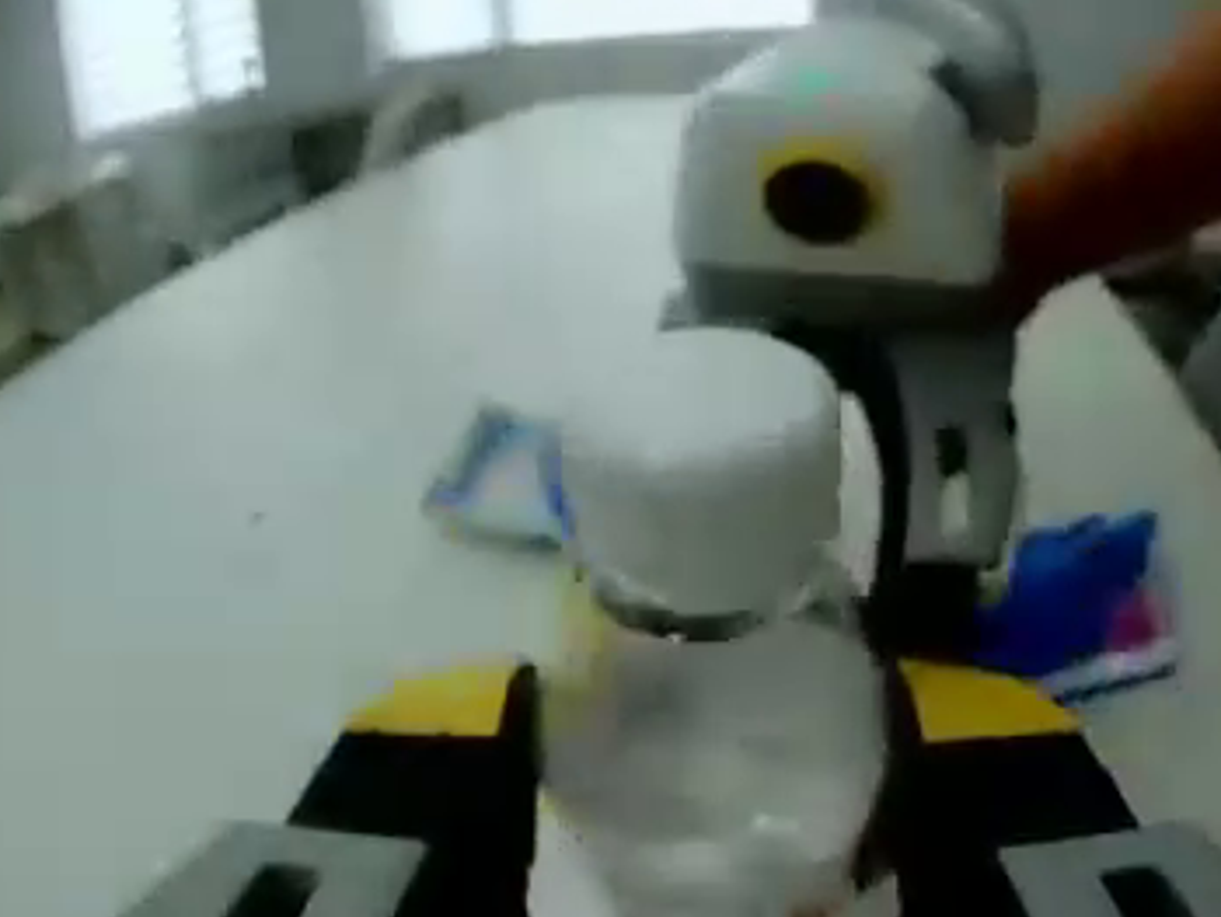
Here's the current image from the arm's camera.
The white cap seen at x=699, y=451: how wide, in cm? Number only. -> 3.1
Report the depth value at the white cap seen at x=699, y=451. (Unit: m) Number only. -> 0.077
